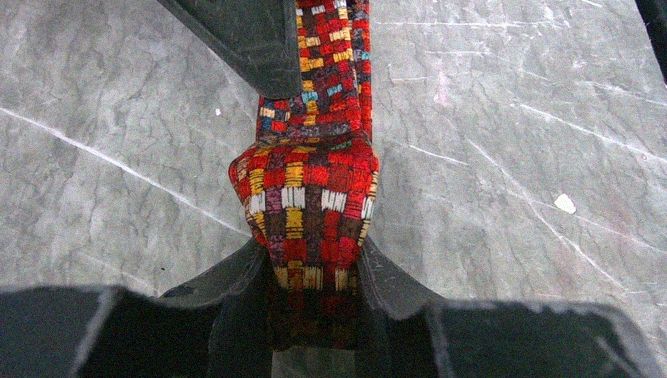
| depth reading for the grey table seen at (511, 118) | 18.2 centimeters |
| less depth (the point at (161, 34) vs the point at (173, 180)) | The point at (173, 180) |
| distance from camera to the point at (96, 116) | 17.8 centimeters |
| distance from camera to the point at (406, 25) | 20.6 centimeters |
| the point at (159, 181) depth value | 16.5 centimeters |
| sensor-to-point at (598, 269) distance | 15.3 centimeters |
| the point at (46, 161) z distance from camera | 16.8 centimeters |
